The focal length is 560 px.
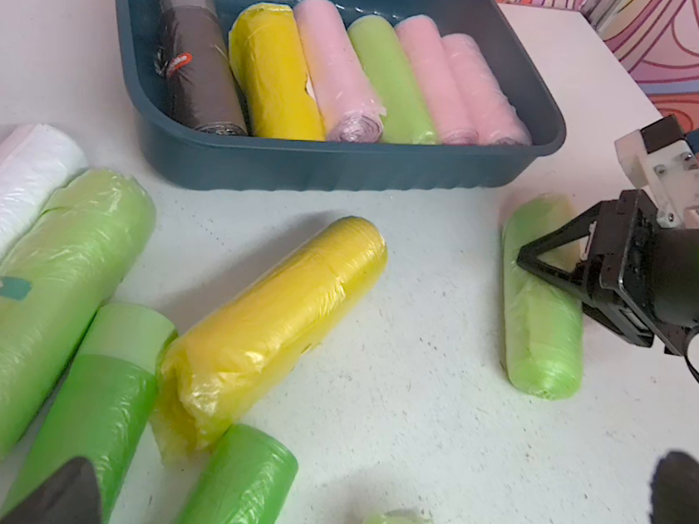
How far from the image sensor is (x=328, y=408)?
1.133ft

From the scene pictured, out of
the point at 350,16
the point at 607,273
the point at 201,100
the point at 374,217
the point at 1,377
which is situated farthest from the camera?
the point at 350,16

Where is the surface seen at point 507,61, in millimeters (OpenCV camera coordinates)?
(154, -183, 516)

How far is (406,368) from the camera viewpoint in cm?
37.7

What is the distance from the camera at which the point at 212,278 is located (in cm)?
35.9

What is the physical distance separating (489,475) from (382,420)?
7.4 cm

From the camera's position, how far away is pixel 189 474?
30.4 centimetres

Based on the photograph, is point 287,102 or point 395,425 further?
point 287,102

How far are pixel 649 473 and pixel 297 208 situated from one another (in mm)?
302

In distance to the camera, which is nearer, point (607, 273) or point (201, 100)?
point (607, 273)

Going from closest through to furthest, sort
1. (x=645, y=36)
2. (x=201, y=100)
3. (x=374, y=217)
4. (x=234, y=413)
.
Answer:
1. (x=234, y=413)
2. (x=201, y=100)
3. (x=374, y=217)
4. (x=645, y=36)

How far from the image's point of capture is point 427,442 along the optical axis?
35.8 centimetres

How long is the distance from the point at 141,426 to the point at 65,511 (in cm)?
19.6

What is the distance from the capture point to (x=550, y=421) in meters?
0.396

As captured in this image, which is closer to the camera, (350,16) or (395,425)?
(395,425)

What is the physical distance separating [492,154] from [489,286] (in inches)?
3.86

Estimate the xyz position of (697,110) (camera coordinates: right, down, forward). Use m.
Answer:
(0.466, -0.191, 0.710)

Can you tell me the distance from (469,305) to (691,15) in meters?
0.563

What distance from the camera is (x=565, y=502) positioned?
371mm

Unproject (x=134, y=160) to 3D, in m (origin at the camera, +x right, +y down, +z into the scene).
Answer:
(-0.145, -0.066, 0.379)

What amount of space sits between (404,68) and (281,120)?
0.420 ft

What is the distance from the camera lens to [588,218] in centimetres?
38.5

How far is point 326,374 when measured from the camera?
1.165 ft
